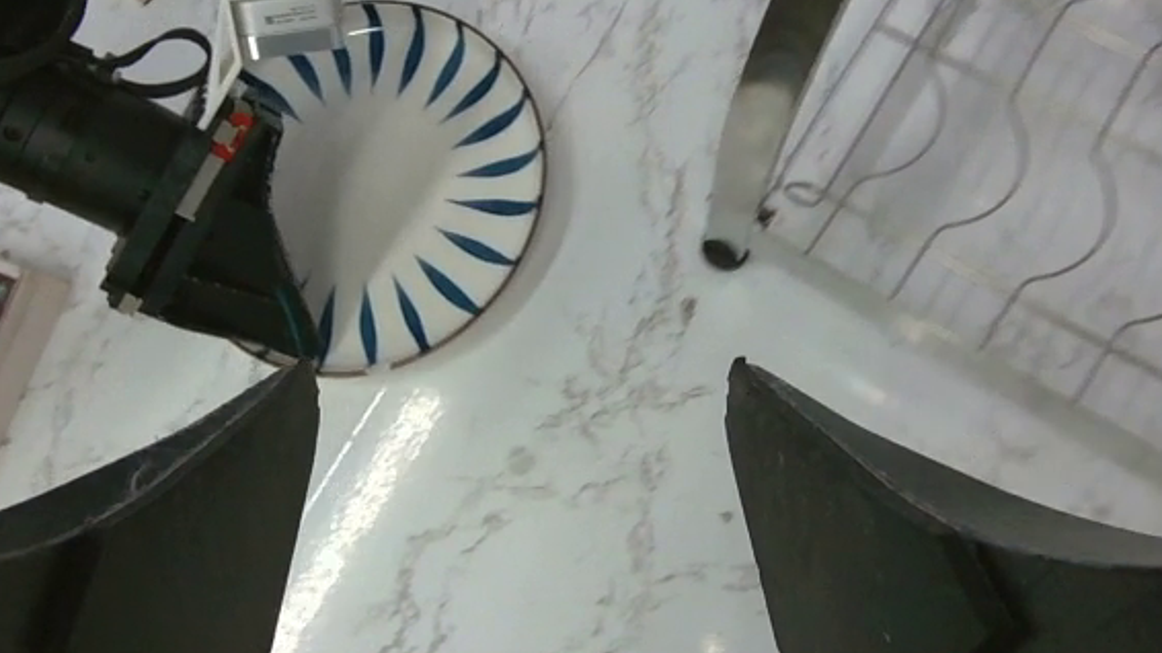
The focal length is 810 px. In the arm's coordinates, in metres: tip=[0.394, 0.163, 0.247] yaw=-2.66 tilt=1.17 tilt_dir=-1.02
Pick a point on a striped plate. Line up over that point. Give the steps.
Striped plate: at (409, 161)
Where the gripper would land: (614, 469)
Offset right in the picture ≈ -0.103 m
Offset up in the picture ≈ 0.163 m
Picture right, in the arm's axes = (cos(yaw), sin(yaw)) = (cos(-2.66), sin(-2.66)) = (-0.886, -0.463)
Picture up, in the arm's axes = (-sin(yaw), cos(yaw)) = (0.463, -0.886)
Move = offset right × picture right + offset up × picture up = -0.103 × (-0.886, -0.463) + 0.163 × (0.463, -0.886) = (0.167, -0.097) m
New position = tip + move = (0.394, 0.163) + (0.167, -0.097) = (0.561, 0.066) m
Length of the move = √(0.167² + (-0.097)²) = 0.193 m
Lined up before the move (within 0.02 m)? 0.193 ≥ 0.02, so no
